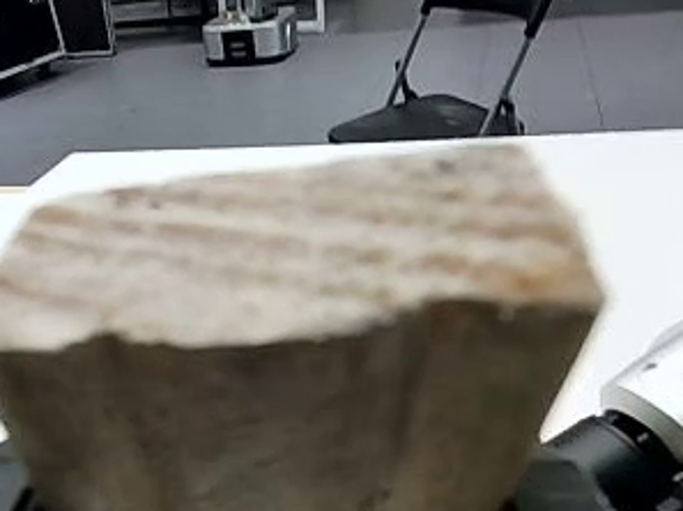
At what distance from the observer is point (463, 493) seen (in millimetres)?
61

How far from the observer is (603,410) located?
252 millimetres

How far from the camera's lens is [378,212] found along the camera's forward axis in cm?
6.2

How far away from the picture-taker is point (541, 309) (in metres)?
0.052

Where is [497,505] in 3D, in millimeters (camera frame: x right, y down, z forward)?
(14, 23, 63)

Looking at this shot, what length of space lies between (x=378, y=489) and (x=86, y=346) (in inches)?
1.07

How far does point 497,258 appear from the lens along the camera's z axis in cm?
5.6

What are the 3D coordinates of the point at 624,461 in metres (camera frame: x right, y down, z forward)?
(0.091, 0.067, 0.230)

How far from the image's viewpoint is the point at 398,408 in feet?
0.179

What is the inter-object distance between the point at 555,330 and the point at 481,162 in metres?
0.019

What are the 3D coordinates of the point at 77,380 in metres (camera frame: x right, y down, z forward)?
(-0.020, 0.010, 0.051)

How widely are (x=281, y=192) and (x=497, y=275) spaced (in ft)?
0.071

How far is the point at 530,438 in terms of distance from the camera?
0.059m

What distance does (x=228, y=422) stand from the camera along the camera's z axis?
0.053 m

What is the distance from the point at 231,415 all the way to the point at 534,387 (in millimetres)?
24

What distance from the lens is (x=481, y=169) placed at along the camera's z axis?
6.6cm

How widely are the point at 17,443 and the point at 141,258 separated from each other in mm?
19
